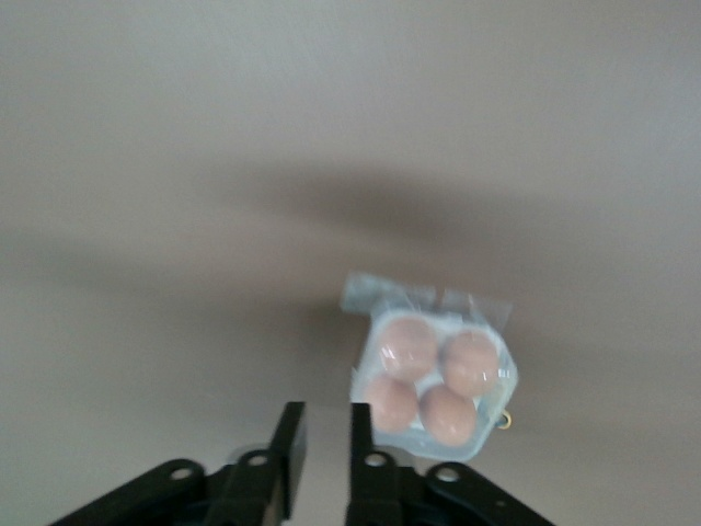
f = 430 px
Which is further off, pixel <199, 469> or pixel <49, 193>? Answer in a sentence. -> Comparing pixel <199, 469> with pixel <49, 193>, the object at greater depth is pixel <49, 193>.
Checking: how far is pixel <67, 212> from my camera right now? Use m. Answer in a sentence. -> The photo places pixel <67, 212> at a depth of 0.292m.
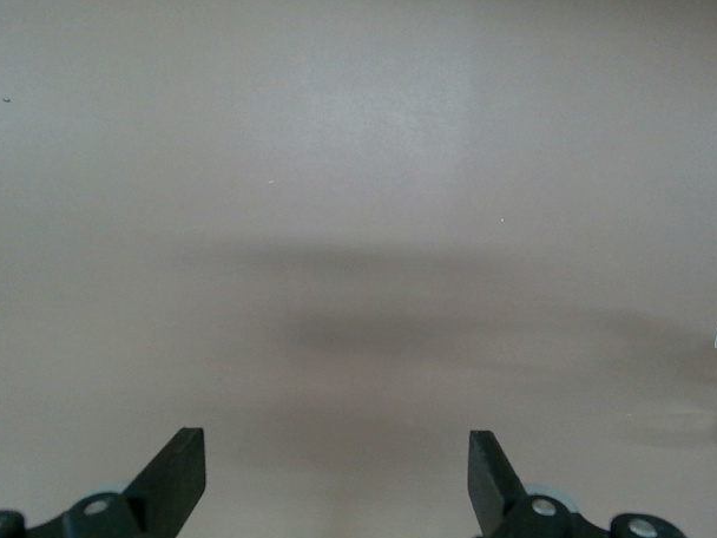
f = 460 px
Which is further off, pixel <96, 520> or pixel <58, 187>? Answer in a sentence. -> Comparing pixel <96, 520> with pixel <58, 187>, the object at greater depth is pixel <58, 187>.
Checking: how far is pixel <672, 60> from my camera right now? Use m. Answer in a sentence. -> The photo places pixel <672, 60> at a depth of 0.492m.
